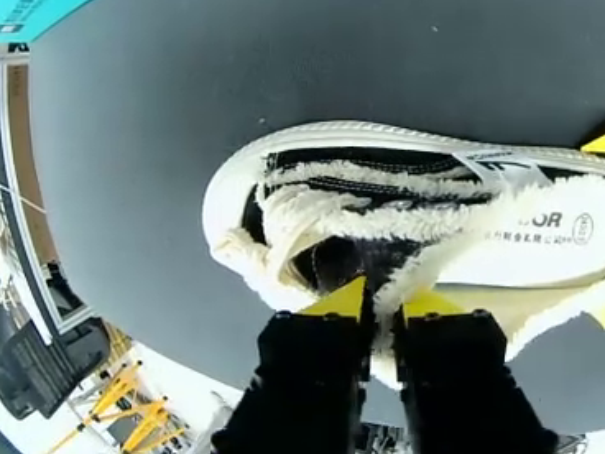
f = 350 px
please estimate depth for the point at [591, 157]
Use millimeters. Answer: 125 mm
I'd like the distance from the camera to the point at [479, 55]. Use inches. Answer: 5.9 in
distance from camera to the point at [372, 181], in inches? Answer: 5.9 in
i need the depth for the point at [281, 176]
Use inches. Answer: 6.6 in
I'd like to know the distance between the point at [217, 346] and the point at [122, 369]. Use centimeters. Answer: 299.5 cm
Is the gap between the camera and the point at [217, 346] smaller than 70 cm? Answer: yep
